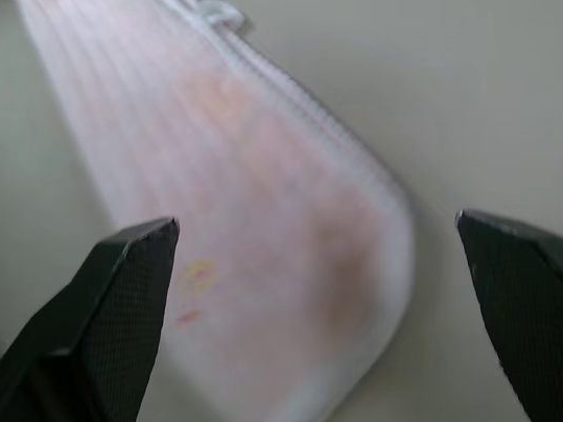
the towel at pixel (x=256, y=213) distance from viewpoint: 191 mm.
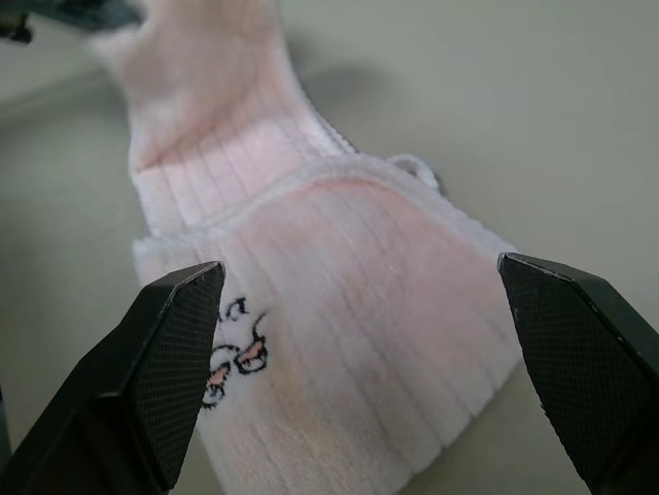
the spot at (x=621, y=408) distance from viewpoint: 62 mm.
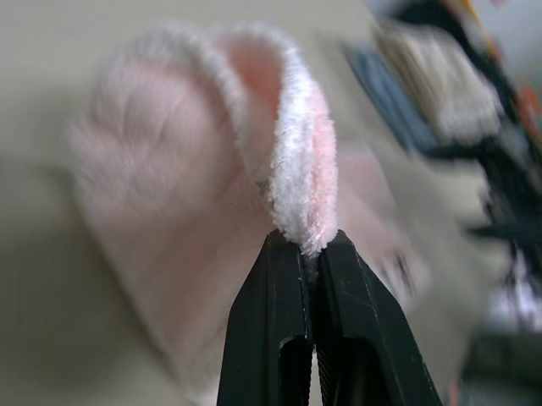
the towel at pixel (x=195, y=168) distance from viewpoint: 121 mm.
